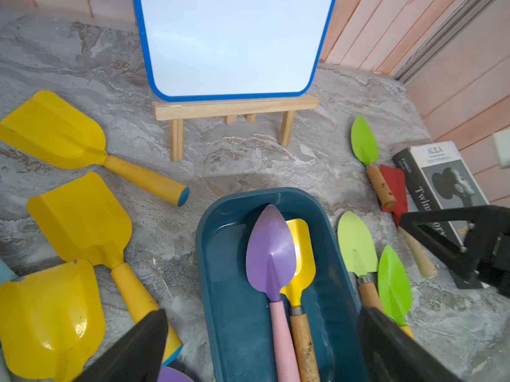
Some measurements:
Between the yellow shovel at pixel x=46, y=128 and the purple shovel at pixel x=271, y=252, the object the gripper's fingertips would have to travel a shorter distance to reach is the purple shovel.
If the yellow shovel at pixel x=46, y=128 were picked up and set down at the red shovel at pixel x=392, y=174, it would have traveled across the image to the right.
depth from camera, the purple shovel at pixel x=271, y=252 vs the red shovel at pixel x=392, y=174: closer
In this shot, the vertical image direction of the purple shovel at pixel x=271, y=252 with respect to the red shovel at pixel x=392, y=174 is down.
